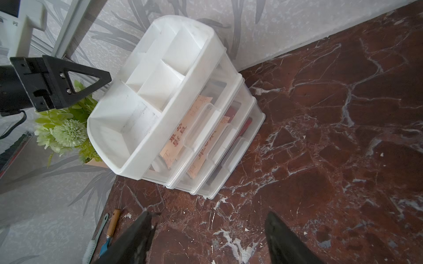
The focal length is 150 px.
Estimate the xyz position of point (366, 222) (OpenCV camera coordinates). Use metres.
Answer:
(0.223, 0.116, 0.207)

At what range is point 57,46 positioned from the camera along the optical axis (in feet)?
1.777

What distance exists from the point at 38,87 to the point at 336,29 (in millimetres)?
584

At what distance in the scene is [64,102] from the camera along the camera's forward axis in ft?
0.730

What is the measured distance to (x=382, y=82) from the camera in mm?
258

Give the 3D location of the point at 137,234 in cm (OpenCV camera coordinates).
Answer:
(-3.5, 4.8, 7.6)

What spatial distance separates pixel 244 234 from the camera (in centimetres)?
29.0

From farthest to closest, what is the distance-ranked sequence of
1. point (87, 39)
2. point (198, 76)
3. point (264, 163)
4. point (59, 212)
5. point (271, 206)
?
point (59, 212) > point (87, 39) > point (264, 163) > point (271, 206) > point (198, 76)

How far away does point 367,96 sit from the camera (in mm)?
262

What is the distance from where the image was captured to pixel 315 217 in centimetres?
23.9

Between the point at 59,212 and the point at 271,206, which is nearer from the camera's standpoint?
the point at 271,206

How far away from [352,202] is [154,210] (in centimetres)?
47.1

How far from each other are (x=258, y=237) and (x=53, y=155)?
0.783m

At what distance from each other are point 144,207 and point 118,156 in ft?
1.072

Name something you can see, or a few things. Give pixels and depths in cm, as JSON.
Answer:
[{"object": "drawer", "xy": [201, 128], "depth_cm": 25.0}]

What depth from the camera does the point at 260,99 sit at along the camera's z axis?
0.394 meters

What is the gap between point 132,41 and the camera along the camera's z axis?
51.8 centimetres

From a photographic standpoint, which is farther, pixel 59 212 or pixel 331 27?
pixel 59 212
